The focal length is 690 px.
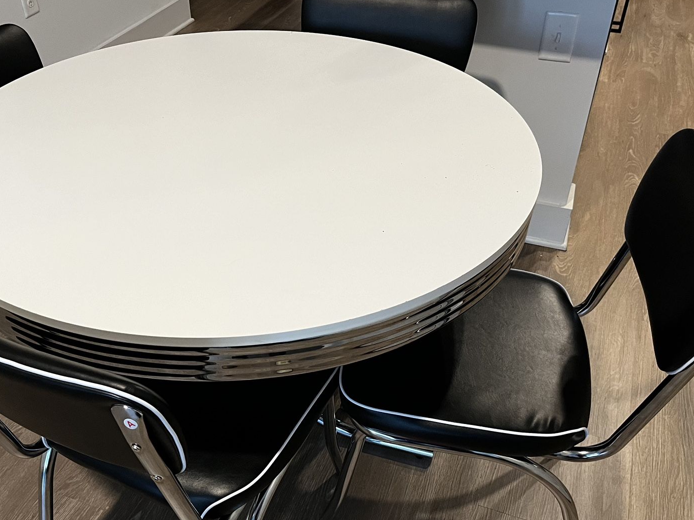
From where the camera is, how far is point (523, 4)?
186 centimetres

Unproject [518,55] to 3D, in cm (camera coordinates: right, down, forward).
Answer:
(47, -56, 195)

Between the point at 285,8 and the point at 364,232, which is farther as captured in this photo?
the point at 285,8

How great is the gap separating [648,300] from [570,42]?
3.24ft

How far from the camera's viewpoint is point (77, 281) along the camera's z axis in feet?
2.83

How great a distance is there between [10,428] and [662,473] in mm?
1477

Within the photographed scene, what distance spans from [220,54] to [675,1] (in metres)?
3.39

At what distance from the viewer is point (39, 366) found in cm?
67

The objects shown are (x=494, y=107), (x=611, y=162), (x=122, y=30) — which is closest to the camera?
(x=494, y=107)

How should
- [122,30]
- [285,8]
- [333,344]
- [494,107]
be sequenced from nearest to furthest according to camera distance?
[333,344] → [494,107] → [122,30] → [285,8]

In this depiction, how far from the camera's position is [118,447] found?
0.75 meters

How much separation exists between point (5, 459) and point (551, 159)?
166cm

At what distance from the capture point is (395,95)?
1.31m

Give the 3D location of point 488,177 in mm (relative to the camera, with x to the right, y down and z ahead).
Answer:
(214, -124, 1068)

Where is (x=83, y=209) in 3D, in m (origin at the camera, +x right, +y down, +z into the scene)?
(-0.38, -0.07, 0.99)

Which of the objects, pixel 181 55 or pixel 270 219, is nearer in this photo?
pixel 270 219

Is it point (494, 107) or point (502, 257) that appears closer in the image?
point (502, 257)

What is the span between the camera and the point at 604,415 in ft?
5.38

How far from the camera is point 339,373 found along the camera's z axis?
1.12 meters

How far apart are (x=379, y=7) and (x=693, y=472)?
49.8 inches

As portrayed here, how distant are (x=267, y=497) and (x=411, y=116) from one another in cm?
69

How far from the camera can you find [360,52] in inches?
58.5

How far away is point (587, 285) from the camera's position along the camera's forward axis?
6.67 ft
